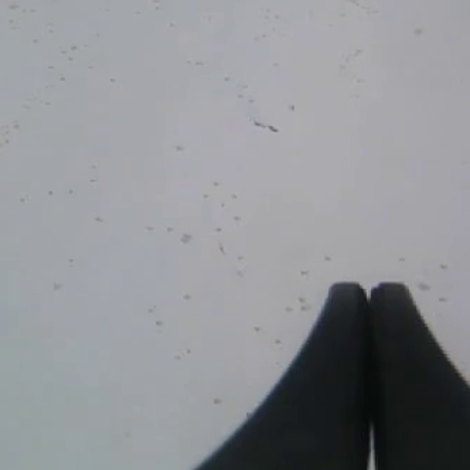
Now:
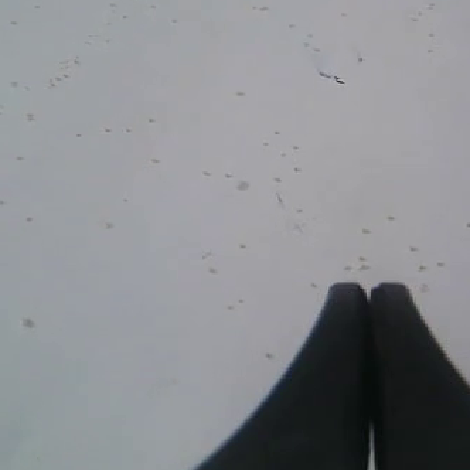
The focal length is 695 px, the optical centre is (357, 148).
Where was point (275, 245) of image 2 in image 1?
[218, 293]
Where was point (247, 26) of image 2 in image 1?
[183, 81]
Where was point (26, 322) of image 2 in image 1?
out of view
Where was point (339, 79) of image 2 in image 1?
[273, 128]
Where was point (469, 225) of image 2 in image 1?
[400, 260]
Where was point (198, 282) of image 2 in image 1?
[146, 335]
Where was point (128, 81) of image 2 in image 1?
[69, 142]
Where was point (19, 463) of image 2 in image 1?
out of view
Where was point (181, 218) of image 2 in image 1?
[127, 273]
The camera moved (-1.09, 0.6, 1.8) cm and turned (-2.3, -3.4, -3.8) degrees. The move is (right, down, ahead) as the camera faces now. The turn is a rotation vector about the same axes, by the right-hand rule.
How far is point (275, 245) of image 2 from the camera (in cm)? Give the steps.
Same point in image 1: (218, 293)
Lens distortion: small
Corrected for the turn = (218, 293) rotated by (2.3, 3.4, 3.8) degrees = (253, 255)
Disparity in x = 253 − 275 = -22 px
Pixels from centre = 253 − 357 = -104 px
Depth = (focal length × move right − pixels from centre × move ahead) ÷ disparity = (695 × (-1.09) − (-104) × 1.8) ÷ (-22) = (-757.55 − (-187.2)) ÷ (-22) = -570.35 ÷ (-22) = 25.9 cm
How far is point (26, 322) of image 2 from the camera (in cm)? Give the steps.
Same point in image 1: out of view, so can't triangulate
Estimated depth ≈ 25.8 cm
